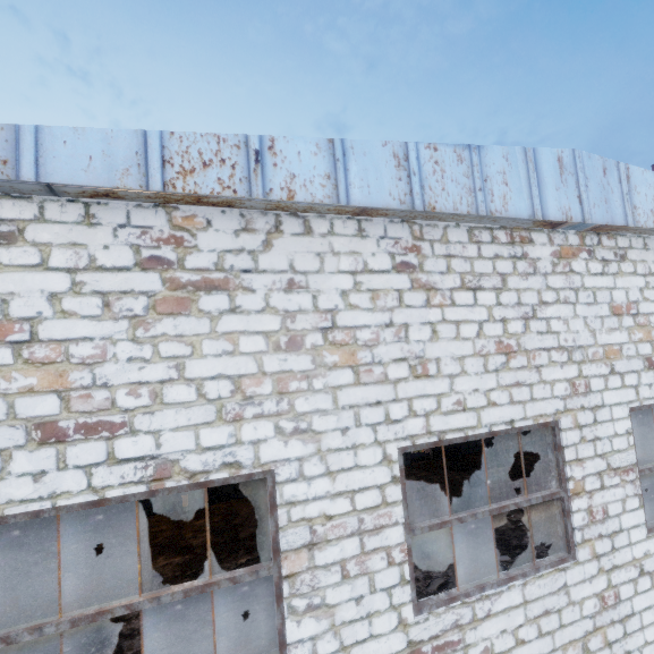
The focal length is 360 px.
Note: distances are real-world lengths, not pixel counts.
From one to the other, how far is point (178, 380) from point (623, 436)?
7043 mm

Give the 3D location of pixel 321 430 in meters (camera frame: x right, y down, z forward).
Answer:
(-0.07, 1.26, 4.39)

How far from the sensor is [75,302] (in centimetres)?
377

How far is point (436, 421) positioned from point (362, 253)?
98.3 inches

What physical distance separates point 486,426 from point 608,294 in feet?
11.5

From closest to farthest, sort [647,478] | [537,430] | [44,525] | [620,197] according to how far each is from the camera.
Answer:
[620,197], [44,525], [647,478], [537,430]

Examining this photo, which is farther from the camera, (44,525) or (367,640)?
(44,525)

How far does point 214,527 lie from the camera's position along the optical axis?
10.4m

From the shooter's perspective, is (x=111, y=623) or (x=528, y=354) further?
(x=111, y=623)

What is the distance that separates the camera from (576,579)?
5.30 m

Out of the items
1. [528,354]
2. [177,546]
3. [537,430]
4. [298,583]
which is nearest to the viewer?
[298,583]

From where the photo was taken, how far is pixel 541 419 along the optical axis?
18.0 ft

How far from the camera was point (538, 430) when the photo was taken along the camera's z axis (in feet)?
56.3

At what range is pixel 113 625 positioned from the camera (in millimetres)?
6473

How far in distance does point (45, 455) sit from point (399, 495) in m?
3.92

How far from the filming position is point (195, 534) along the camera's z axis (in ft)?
32.8

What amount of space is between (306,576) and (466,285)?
14.3ft

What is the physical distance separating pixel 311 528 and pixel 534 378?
157 inches

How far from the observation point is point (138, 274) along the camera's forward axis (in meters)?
3.99

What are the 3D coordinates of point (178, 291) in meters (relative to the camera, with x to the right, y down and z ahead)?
(-1.66, -0.39, 4.09)

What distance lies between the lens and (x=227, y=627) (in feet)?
20.1

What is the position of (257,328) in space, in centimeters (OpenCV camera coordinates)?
(-82, 2, 431)

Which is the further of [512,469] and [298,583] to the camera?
[512,469]
